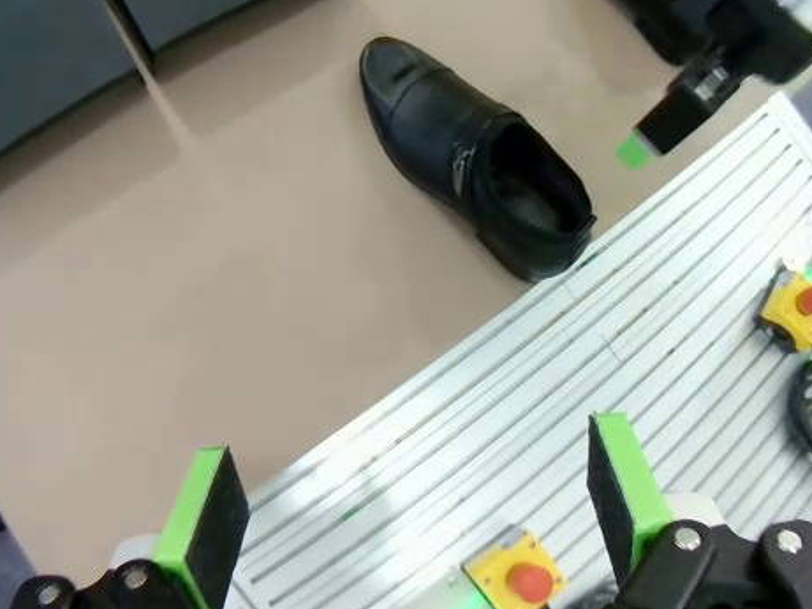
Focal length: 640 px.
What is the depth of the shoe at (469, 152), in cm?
55.0
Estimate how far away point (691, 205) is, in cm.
78.3
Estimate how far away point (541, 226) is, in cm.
54.1
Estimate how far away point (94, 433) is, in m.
0.47
